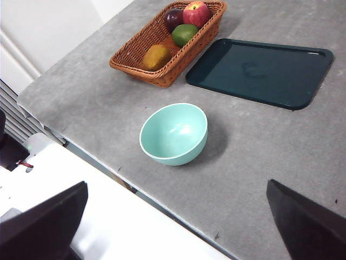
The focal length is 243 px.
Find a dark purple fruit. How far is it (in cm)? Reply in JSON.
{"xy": [173, 17], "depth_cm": 63.8}
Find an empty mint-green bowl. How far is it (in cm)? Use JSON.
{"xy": [173, 134], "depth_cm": 46.4}
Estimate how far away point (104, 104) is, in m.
0.60
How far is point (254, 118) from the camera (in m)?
0.44
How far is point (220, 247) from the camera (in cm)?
32.4
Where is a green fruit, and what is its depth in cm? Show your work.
Pixel: (185, 34)
Endpoints: (174, 42), (192, 24)
Span in the image = √((192 − 174)² + (42 − 24)²) = 25 px
Physical span ≈ 6.0 cm
Distance = focal length × physical span / span in the image = 243 × 6.0 / 25 = 58.3 cm
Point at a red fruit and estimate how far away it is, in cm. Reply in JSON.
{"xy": [197, 10], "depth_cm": 59.6}
